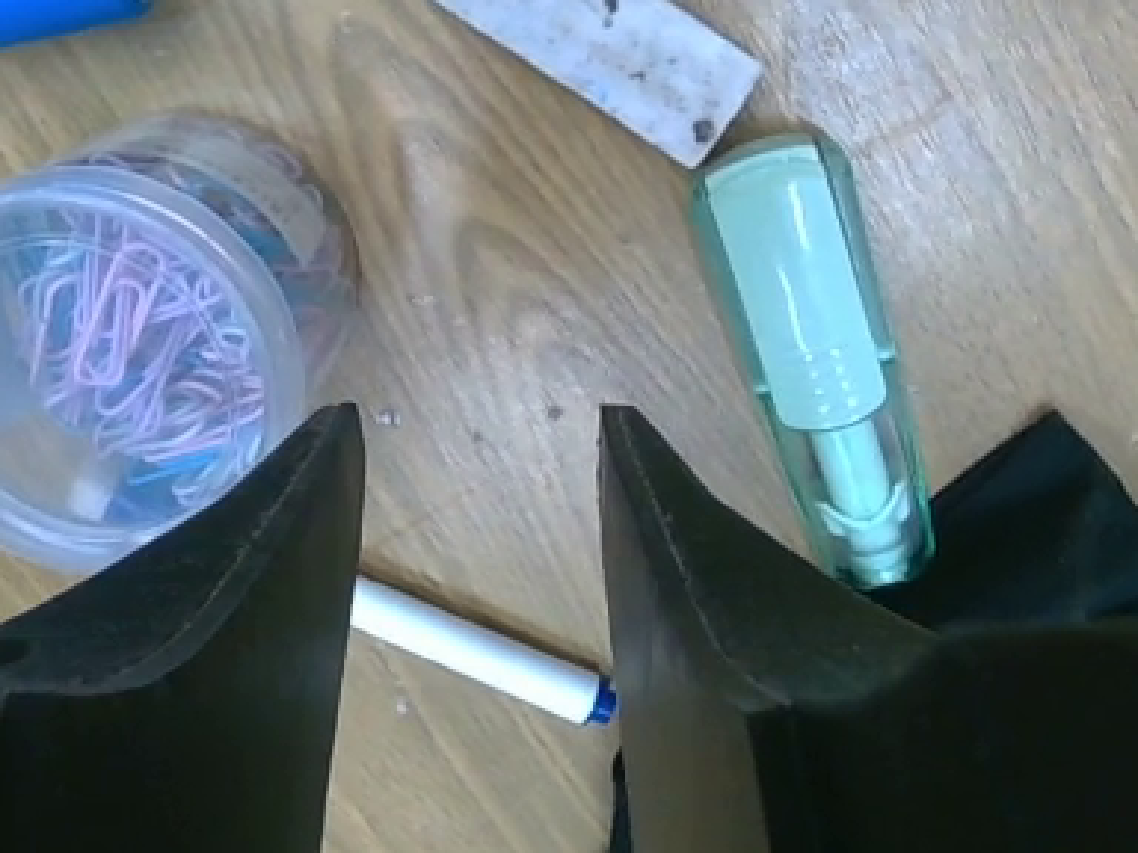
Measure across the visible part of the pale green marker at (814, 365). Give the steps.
Physical size: about 2.4 cm
Edges: (751, 381), (892, 346)
Apparent size = sqrt((892 - 751)^2 + (381 - 346)^2) = 145 px
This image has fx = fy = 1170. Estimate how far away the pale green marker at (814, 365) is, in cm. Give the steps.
Distance = focal length * physical size / apparent size = 1170 * 2.4 / 145 = 19.4 cm
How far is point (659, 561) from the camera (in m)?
0.094
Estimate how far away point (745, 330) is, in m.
0.197
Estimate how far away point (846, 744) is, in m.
0.044
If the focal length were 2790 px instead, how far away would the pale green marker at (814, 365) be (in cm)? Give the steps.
Distance = focal length * physical size / apparent size = 2790 * 2.4 / 145 = 46.2 cm
